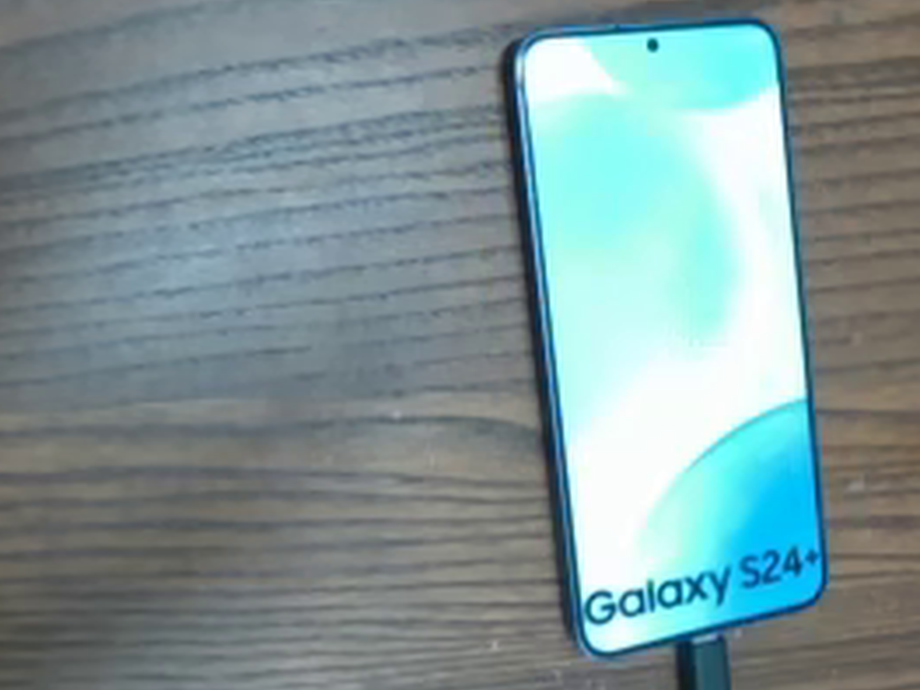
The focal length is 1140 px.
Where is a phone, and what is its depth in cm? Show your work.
Location: (652, 131)
Opposite edges: (641, 29), (705, 632)
Size in pixels = √((705 − 641)² + (632 − 29)²) = 606 px
Physical size ≈ 15.5 cm
Depth = focal length × physical size / size in pixels = 1140 × 15.5 / 606 = 29.2 cm
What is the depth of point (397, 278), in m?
0.27
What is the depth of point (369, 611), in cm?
27.6
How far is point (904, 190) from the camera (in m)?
0.32
